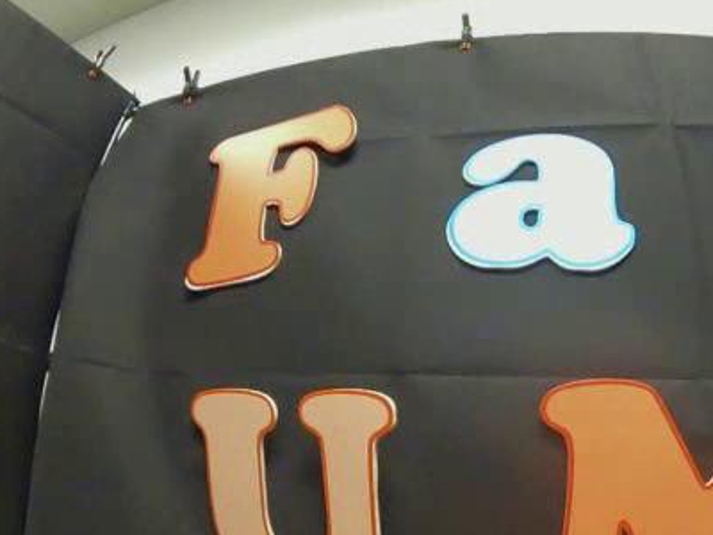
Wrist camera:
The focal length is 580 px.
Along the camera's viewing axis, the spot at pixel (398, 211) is 902 mm out.
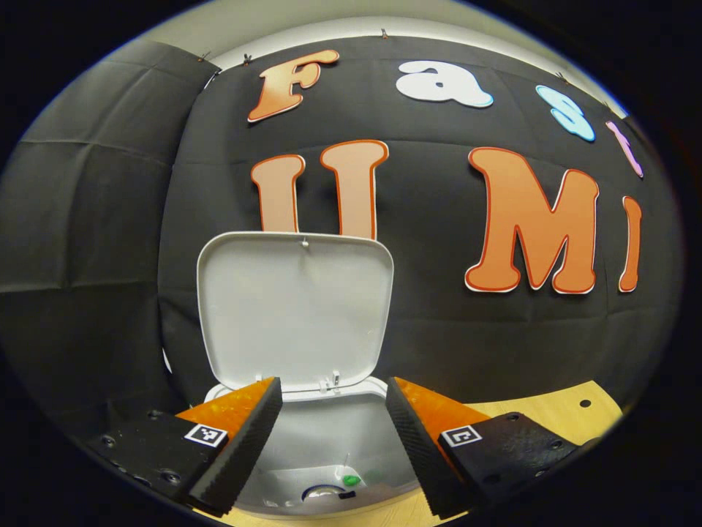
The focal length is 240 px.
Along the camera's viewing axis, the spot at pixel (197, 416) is 71 mm out.
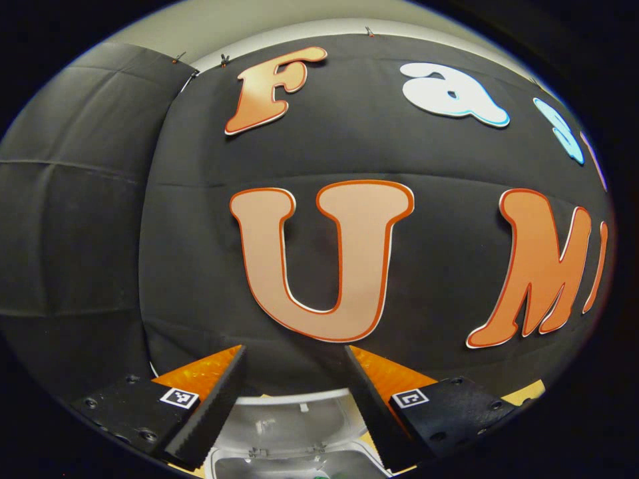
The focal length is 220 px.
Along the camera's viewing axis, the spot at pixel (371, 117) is 364 mm out.
